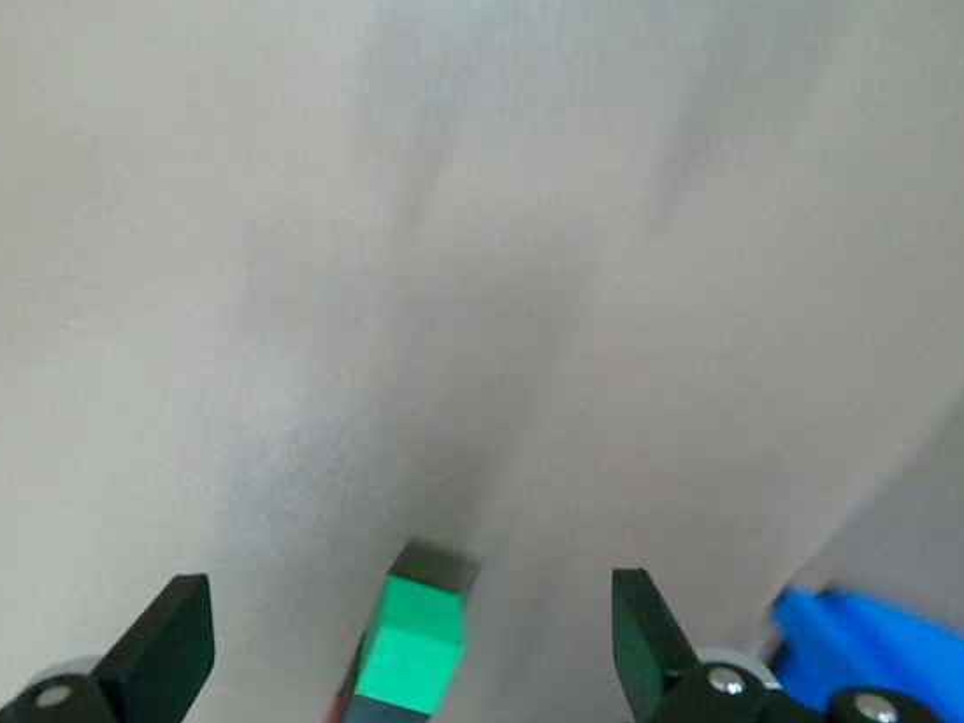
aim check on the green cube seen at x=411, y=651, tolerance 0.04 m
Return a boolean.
false
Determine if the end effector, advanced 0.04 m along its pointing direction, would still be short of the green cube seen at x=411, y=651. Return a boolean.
true
